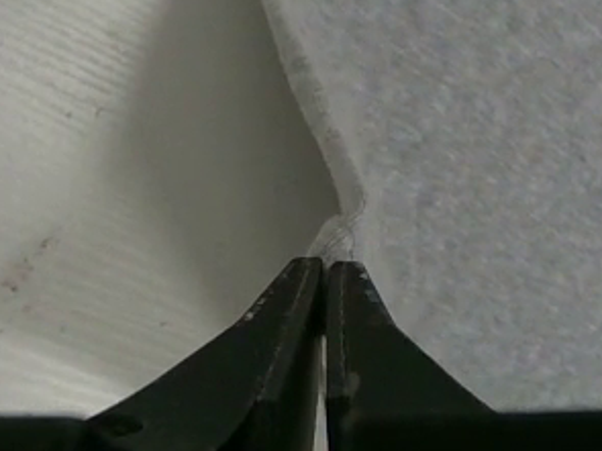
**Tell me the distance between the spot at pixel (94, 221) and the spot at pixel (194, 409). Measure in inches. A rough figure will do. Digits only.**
6

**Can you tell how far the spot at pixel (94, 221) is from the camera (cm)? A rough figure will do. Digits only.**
21

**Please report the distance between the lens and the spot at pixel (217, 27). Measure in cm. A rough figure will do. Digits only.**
23

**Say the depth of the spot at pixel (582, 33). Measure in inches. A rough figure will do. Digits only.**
12

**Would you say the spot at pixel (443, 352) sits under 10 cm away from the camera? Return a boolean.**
False

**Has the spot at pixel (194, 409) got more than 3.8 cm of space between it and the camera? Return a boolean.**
True

